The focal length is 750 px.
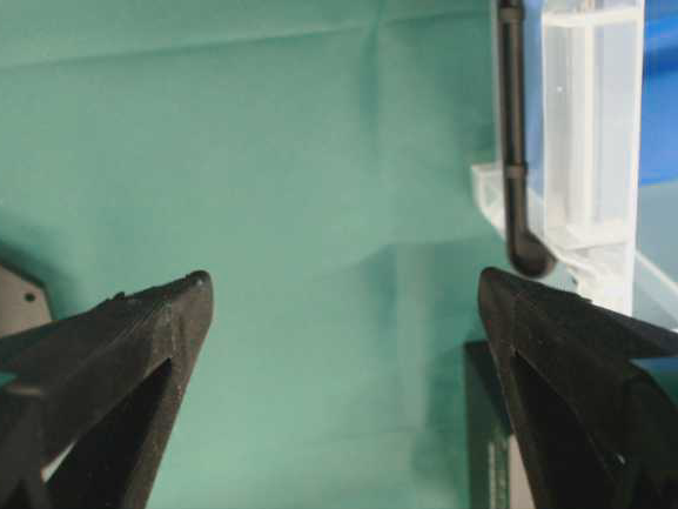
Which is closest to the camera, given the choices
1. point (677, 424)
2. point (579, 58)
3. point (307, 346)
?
point (677, 424)

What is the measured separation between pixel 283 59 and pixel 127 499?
275 millimetres

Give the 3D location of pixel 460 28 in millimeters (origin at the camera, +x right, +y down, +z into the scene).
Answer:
(60, -112, 366)

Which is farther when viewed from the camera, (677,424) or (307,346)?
(307,346)

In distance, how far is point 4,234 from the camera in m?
0.376

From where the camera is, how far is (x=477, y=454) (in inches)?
17.31

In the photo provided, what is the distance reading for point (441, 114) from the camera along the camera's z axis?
0.381 meters

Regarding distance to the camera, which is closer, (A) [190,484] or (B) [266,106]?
(B) [266,106]

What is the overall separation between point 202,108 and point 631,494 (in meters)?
0.310

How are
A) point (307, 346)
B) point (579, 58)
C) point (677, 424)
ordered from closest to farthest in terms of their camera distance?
point (677, 424) < point (579, 58) < point (307, 346)

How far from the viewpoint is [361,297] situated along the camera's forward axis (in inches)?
16.43

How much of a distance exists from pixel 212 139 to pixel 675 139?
23.9cm

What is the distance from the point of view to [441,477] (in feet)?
1.568

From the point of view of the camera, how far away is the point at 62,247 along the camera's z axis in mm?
383

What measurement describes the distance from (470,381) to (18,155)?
276 millimetres

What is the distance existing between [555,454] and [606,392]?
0.033 m

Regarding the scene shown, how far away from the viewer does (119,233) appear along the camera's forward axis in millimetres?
384

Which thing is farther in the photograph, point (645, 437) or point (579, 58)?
point (579, 58)

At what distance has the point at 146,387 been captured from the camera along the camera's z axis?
13.8 cm

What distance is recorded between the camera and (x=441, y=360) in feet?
1.448

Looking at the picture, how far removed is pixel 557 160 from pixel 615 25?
1.74 inches

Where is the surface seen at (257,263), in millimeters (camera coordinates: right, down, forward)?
(-43, 4, 401)

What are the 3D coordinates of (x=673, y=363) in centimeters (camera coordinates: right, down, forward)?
(4.6, 1.5, 10.1)
